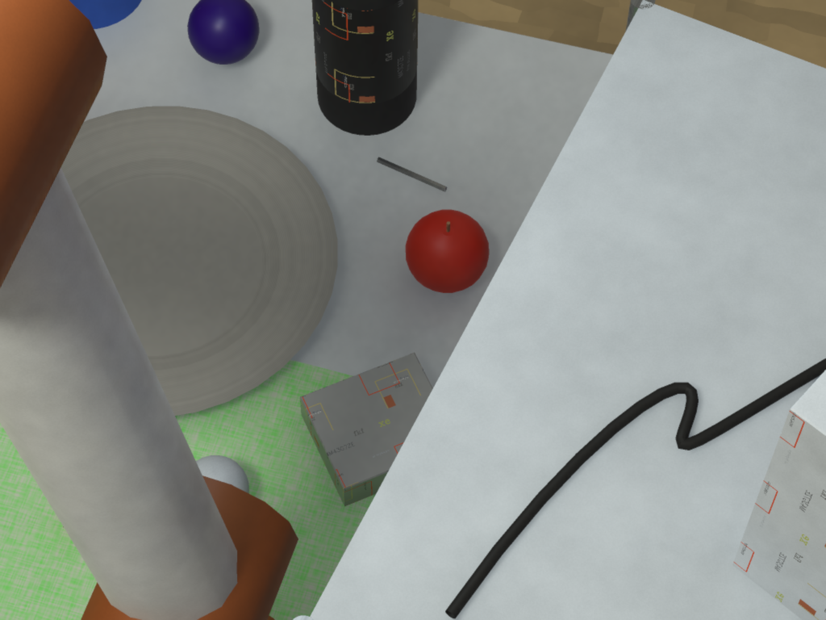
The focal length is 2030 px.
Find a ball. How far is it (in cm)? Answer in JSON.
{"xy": [223, 30], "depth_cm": 151.9}
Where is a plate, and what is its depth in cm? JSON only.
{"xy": [206, 244], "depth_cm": 147.5}
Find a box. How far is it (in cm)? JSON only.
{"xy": [365, 423], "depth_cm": 137.6}
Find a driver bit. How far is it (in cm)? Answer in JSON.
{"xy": [411, 174], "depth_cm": 150.8}
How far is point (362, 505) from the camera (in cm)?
137.7
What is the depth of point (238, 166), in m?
1.502
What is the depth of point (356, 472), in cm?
135.8
